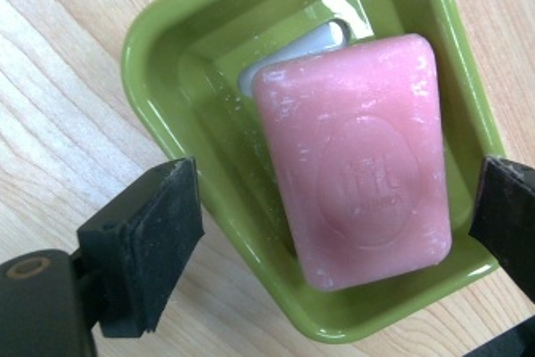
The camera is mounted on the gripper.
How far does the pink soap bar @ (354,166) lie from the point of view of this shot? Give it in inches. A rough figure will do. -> 3 inches
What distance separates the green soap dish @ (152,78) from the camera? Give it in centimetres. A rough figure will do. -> 9 centimetres
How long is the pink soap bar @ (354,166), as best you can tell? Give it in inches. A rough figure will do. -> 3 inches
